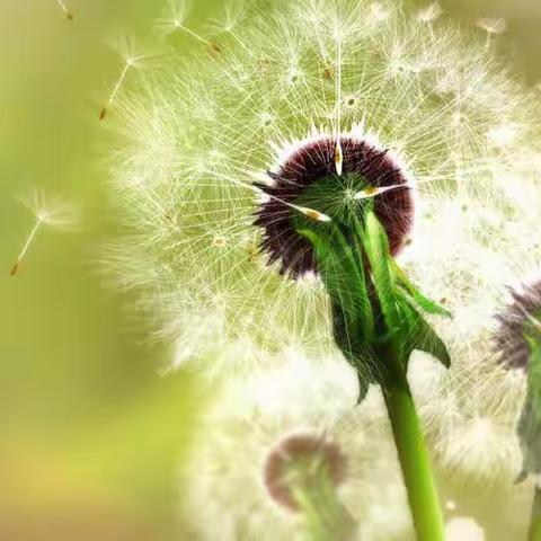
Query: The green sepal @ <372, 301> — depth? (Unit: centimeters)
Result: Around 13.7 cm.
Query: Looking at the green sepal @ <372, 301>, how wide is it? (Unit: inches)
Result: 0.4 in or so.
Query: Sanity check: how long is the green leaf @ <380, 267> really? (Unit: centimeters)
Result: Roughly 1.3 cm.
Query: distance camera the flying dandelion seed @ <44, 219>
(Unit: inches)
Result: The camera is 5.1 in from the flying dandelion seed @ <44, 219>.
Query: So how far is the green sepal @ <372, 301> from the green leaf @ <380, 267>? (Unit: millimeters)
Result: Around 4 mm.
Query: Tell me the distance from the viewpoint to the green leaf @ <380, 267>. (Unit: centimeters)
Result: Around 13.8 cm.
